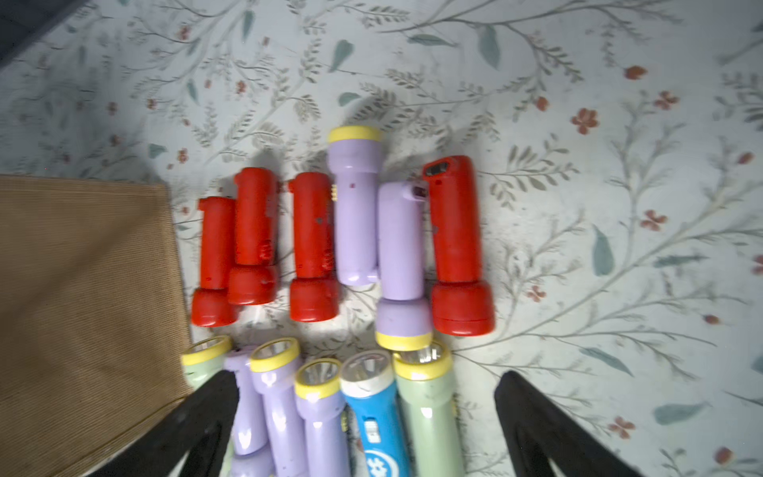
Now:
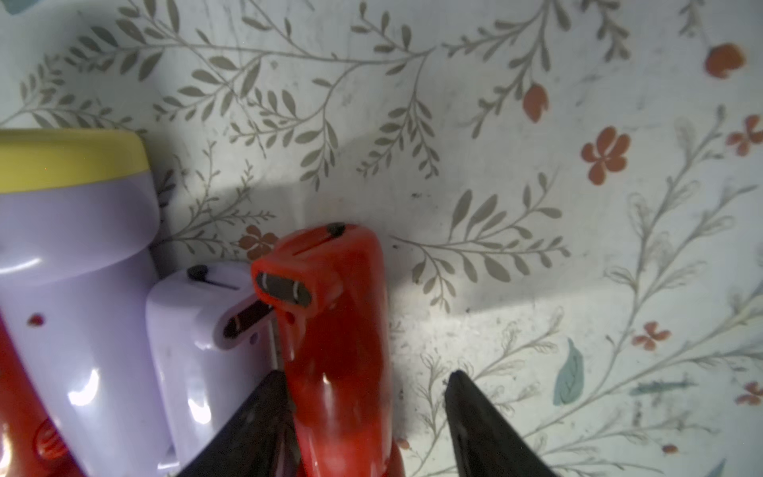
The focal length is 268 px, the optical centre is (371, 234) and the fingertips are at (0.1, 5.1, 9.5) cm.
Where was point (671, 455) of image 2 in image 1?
[716, 326]
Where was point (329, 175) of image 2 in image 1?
[448, 146]
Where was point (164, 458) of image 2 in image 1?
[370, 272]
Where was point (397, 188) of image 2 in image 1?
[479, 148]
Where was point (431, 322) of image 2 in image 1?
[503, 217]
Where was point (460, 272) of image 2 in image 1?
[516, 186]
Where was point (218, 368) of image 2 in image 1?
[411, 206]
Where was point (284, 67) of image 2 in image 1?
[431, 108]
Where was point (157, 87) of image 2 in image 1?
[383, 122]
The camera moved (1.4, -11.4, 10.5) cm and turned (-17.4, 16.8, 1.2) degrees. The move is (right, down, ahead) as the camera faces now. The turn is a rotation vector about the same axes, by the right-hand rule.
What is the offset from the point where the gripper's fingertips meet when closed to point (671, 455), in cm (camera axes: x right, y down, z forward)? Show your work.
In image 1: (716, 326)
Lens distortion: small
Corrected for the turn = (716, 326) rotated by (17.4, -16.8, -1.2) degrees = (553, 225)
Parallax in y = 225 - 455 = -230 px
Pixels from centre = 225 - 234 = -9 px
Depth = (focal length * move down - pixels from centre * move ahead) / parallax = (268 * (-11.4) - (-9) * 10.5) / (-230) = (-3055.2 - (-94.5)) / (-230) = -2960.7 / (-230) = 12.9 cm
Right of the camera ≈ 14.5 cm
Down from the camera ≈ 9.9 cm
From the fingertips = (right, down, depth) - fingertips = (14.5, 9.9, 12.9) - (0.1, 5.1, 9.5) = (14.4, 4.8, 3.4) cm
Would the fingertips close on that exact spot? no
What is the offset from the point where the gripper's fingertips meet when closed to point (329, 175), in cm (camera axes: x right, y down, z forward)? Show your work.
In image 1: (448, 146)
Lens distortion: small, but non-square pixels can throw off triangulation
Estimated depth ≈ 9.5 cm
Right of the camera = (x - centre x) * depth / focal length = (329 - 371) * 9.5 / 268 = -1.5 cm
Down from the camera = (y - centre y) * depth / focal length = (175 - 234) * 9.5 / 268 = -2.1 cm
From the fingertips = (right, down, depth) - fingertips = (-1.5, -2.1, 9.5) - (0.1, 5.1, 9.5) = (-1.6, -7.2, 0.0) cm
Would the fingertips close on that exact spot? no
